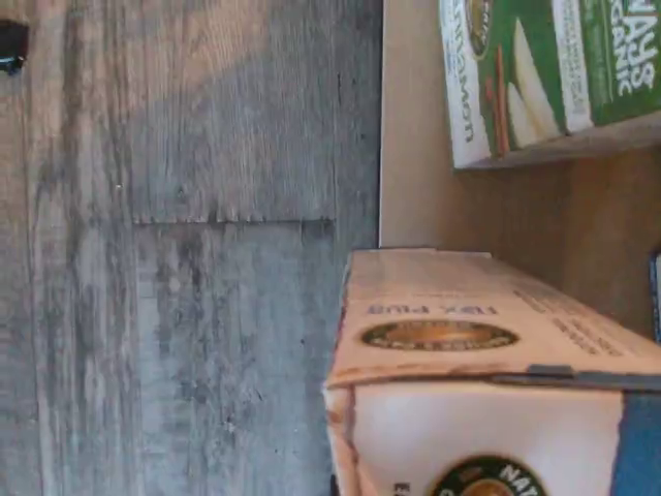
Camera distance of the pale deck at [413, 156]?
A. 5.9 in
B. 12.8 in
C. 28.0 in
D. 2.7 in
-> B
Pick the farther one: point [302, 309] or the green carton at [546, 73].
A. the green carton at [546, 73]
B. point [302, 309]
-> B
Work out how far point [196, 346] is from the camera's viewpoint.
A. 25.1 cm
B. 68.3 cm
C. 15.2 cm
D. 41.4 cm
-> D
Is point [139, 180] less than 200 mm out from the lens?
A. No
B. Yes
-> A
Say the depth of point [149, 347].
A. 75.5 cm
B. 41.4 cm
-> B
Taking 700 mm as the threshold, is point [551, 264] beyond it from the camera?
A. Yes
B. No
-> B
